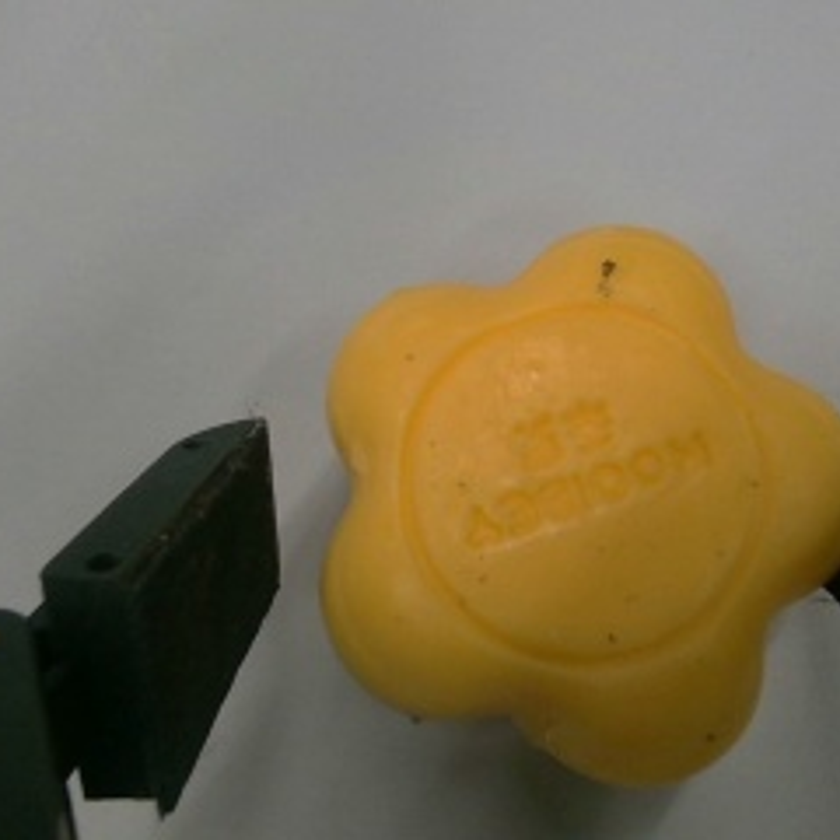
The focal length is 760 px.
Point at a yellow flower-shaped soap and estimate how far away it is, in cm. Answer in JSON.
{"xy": [610, 481], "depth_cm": 8.1}
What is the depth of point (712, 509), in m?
0.080
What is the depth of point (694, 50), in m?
0.131
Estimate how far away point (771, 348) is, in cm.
11.9
